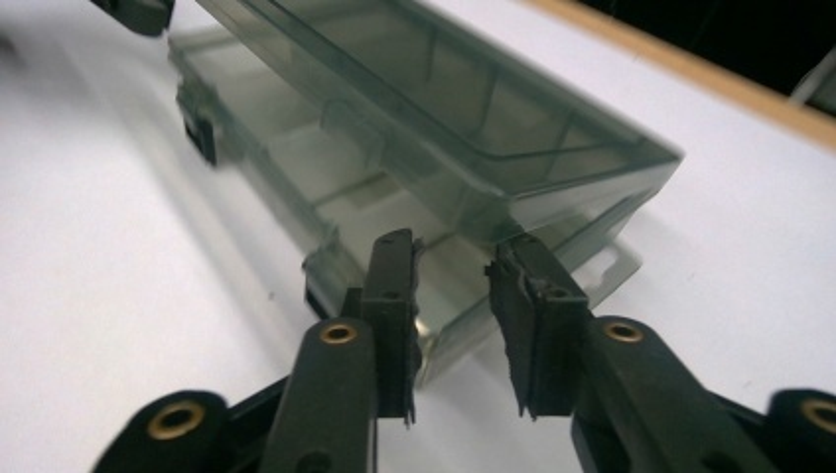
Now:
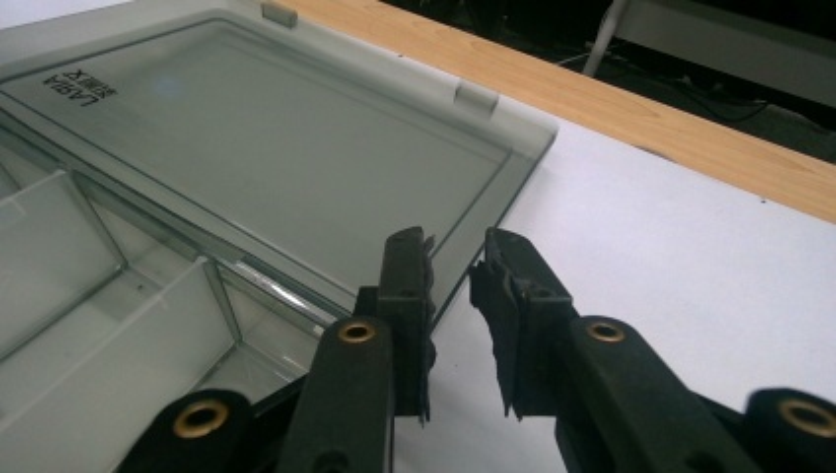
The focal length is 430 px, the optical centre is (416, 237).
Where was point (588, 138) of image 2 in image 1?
[782, 135]
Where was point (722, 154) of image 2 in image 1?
out of view
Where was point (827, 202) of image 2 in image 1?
out of view
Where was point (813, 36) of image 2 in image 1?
out of view
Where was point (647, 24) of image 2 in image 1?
out of view
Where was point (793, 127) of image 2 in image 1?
out of view
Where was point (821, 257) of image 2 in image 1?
out of view
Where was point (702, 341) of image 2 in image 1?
out of view
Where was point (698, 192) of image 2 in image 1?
out of view
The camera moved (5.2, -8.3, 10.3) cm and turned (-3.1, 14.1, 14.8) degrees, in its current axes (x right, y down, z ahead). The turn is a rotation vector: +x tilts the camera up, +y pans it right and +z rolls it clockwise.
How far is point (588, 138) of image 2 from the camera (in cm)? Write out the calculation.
Same point in image 1: (782, 135)
Lens distortion: small
Corrected for the turn = (782, 135) rotated by (3.1, -14.1, -14.8) degrees = (600, 60)
Shift in y = 60 − 138 = -78 px
Pixels from centre = 60 − 237 = -177 px
Depth = (focal length × move down − pixels from centre × move ahead) ÷ shift = (430 × (-8.3) − (-177) × 10.3) ÷ (-78) = (-3569 − (-1823.1)) ÷ (-78) = -1745.9 ÷ (-78) = 22.4 cm
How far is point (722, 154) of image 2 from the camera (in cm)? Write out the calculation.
Same point in image 1: out of view, so can't triangulate
Estimated depth ≈ 25.8 cm
